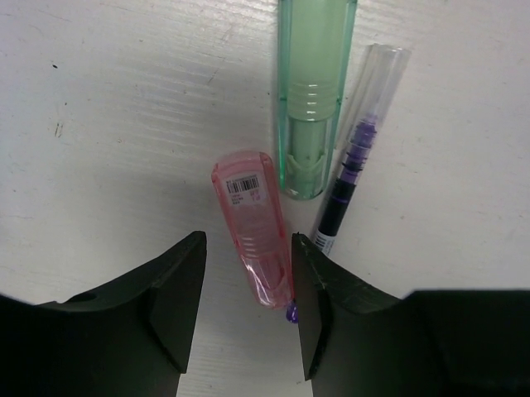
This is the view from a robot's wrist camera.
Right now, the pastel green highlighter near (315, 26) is 3.5 inches from the gripper tips.
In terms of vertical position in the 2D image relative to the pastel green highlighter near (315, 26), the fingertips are further down.
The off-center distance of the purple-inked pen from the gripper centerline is 2.2 inches to the right.
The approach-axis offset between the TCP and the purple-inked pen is 1.7 inches.
